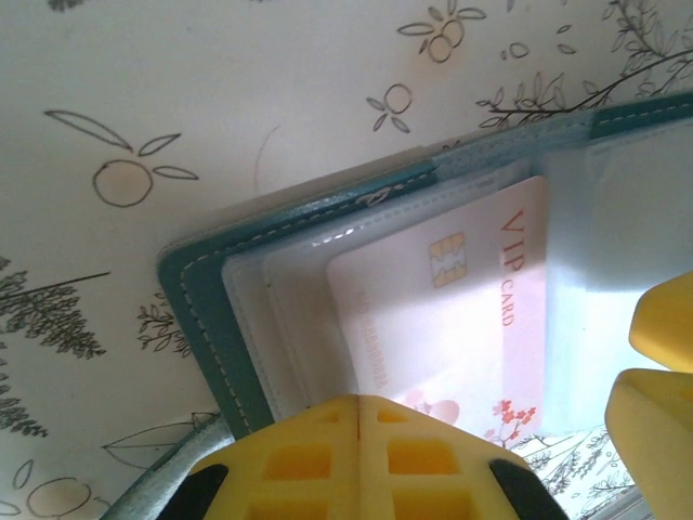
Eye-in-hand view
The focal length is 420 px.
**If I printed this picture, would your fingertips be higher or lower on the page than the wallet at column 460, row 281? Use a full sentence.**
In the picture, the fingertips appear lower than the wallet at column 460, row 281.

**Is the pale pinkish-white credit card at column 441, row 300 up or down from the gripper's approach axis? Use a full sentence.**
For pointing at the pale pinkish-white credit card at column 441, row 300, the required vertical shift in the gripper's frame is up.

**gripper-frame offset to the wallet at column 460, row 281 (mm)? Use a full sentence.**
Your fingertips get to the wallet at column 460, row 281 if you move the hand 23 millimeters to the right, 25 millimeters up and 16 millimeters forward.

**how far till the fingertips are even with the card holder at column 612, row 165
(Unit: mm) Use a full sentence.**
The approach-axis offset between the TCP and the card holder at column 612, row 165 is 31 millimeters.

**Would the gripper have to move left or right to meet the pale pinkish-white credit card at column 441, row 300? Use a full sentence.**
In the photo, the pale pinkish-white credit card at column 441, row 300 is found to the right of the gripper.

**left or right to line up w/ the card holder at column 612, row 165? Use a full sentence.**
To grasp the card holder at column 612, row 165, the jaws have to slide right.

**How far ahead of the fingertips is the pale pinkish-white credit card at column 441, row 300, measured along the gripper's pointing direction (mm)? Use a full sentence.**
Depth-wise, along the approach, the pale pinkish-white credit card at column 441, row 300 lies in front of the fingers by 13 millimeters.

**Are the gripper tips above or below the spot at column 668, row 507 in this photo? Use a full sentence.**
The gripper tips appear above the spot at column 668, row 507 in the photo.

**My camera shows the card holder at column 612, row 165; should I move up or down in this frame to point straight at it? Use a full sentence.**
In the gripper's camera frame, the direction toward the card holder at column 612, row 165 is up.

